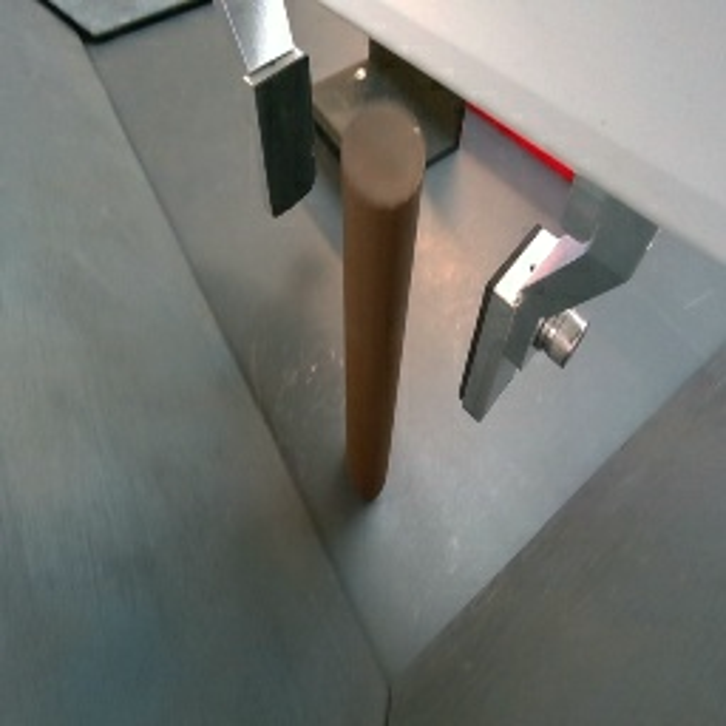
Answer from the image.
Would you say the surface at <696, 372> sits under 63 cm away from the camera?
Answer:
yes
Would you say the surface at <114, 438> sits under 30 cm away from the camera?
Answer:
yes
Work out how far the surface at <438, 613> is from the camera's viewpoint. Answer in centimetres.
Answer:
Close to 21.2 cm.
